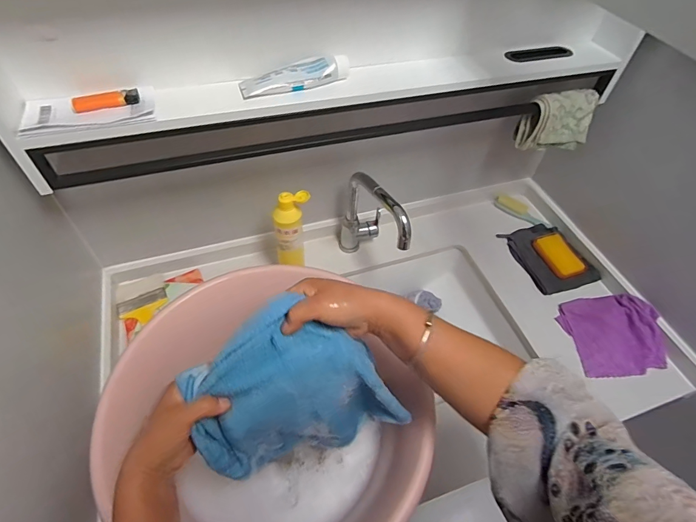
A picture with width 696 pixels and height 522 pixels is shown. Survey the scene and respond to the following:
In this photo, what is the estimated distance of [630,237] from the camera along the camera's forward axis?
0.827 metres

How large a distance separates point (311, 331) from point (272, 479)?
31.8 centimetres

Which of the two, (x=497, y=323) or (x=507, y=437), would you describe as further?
(x=497, y=323)

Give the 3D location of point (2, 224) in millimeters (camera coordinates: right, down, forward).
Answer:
(-433, -46, 499)

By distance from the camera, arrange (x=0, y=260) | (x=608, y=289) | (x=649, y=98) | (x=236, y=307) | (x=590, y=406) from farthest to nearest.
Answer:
(x=608, y=289)
(x=649, y=98)
(x=236, y=307)
(x=0, y=260)
(x=590, y=406)

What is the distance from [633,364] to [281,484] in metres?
0.676

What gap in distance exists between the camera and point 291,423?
0.458 meters

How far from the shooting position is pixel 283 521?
1.808 ft

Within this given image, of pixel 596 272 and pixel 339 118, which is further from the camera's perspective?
pixel 596 272

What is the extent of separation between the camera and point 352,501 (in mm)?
568

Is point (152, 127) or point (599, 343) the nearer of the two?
point (152, 127)

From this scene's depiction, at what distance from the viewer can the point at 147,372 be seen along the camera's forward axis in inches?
21.55

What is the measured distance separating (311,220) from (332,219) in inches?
1.94

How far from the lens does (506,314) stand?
0.858 m

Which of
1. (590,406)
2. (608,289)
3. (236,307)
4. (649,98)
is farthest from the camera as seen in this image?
(608,289)

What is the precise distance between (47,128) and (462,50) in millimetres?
635

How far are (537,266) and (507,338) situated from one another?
187 mm

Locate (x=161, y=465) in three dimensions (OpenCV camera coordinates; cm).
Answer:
(-18.1, 19.7, 38.5)

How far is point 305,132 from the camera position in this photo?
77.3cm

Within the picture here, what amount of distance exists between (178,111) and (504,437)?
564 millimetres

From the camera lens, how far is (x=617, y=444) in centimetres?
33.9

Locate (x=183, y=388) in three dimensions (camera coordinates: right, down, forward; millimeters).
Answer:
(-169, 131, 409)

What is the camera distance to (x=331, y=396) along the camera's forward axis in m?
0.438
